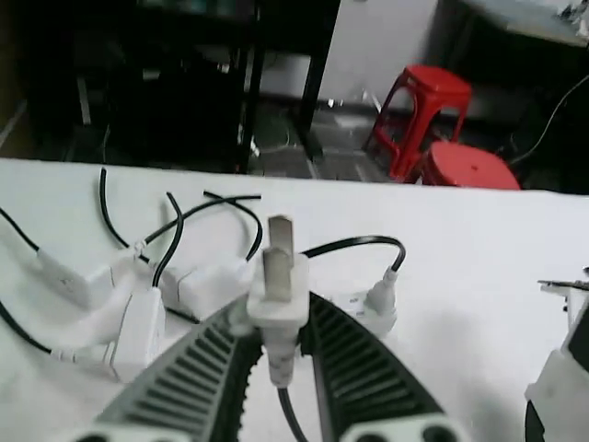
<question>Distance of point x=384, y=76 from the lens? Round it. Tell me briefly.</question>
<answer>Looks like 1.8 m.</answer>
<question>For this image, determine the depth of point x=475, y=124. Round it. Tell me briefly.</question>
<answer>That's 1.9 m.</answer>
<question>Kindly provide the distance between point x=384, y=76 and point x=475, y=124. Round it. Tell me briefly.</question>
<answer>My estimate is 0.5 m.</answer>
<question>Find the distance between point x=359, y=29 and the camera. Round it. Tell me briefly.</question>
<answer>It's about 1.7 m away.</answer>
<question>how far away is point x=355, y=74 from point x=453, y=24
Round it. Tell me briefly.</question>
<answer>Close to 0.4 m.</answer>
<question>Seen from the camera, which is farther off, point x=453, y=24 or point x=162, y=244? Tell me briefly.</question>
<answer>That's point x=453, y=24.</answer>
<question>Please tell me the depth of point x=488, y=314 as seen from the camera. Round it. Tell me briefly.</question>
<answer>0.4 m, roughly.</answer>
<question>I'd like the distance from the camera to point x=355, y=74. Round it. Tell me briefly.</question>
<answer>The camera is 1.8 m from point x=355, y=74.</answer>
